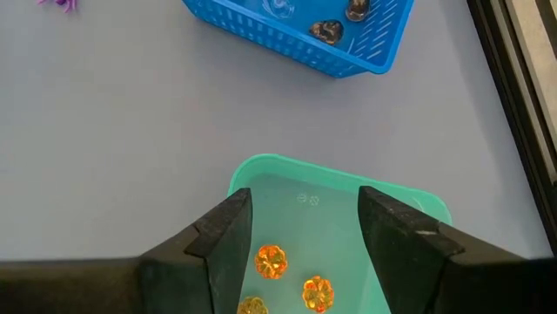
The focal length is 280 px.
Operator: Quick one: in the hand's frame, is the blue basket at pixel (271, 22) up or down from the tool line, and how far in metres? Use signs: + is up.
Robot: 0.072
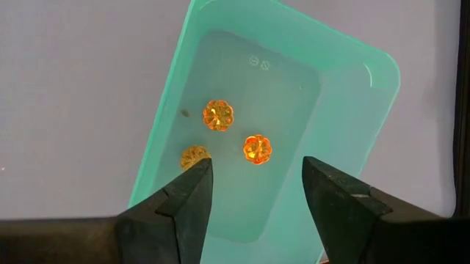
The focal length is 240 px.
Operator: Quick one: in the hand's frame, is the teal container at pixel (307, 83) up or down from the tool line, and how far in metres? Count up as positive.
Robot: 0.024
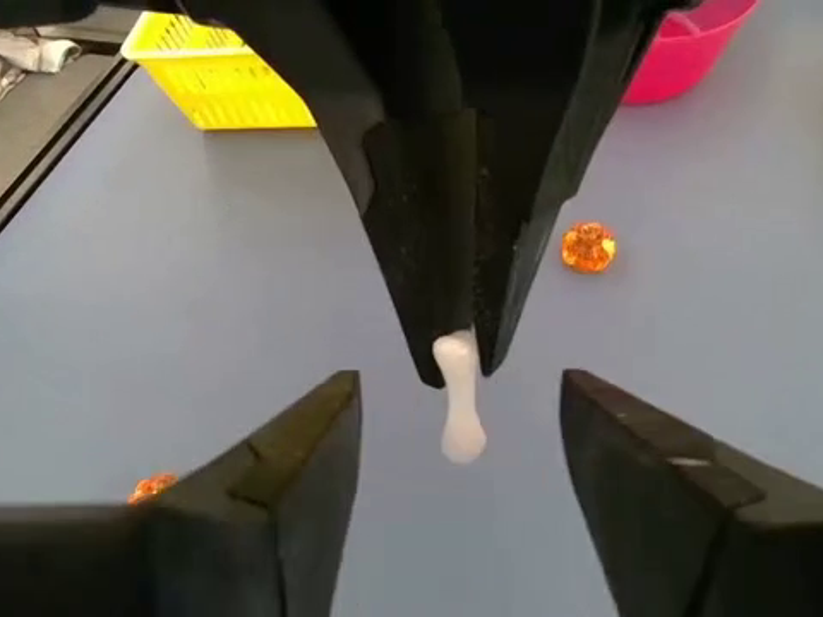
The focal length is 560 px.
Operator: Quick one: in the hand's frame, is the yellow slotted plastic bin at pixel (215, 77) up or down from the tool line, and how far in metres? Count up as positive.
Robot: 0.067
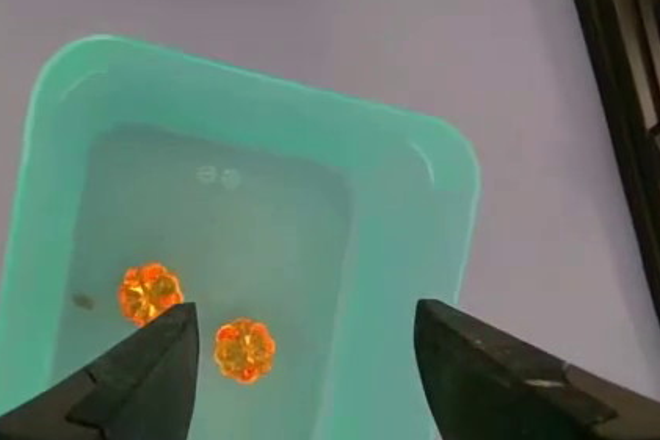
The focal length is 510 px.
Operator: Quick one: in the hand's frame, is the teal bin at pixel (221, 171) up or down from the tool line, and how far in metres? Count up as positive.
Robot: 0.014
